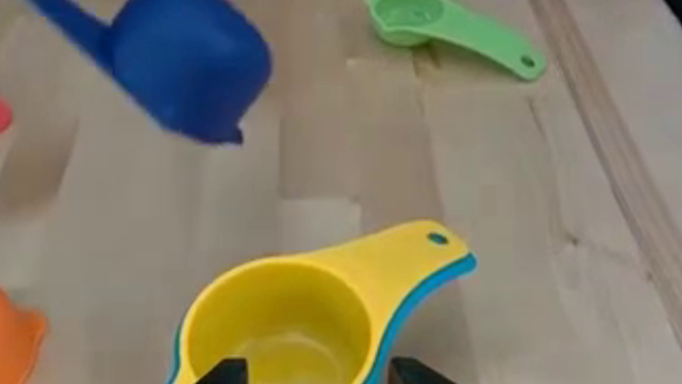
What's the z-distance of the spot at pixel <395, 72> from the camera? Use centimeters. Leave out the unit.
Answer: 49.6
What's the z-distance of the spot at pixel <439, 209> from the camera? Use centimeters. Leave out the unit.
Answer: 39.5
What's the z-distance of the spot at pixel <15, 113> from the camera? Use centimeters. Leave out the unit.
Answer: 48.0
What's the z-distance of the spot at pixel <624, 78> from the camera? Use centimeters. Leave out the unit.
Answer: 48.0
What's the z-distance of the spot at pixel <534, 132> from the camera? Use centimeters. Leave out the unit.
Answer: 44.2
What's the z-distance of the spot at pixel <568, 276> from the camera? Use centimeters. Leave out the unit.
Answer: 35.9
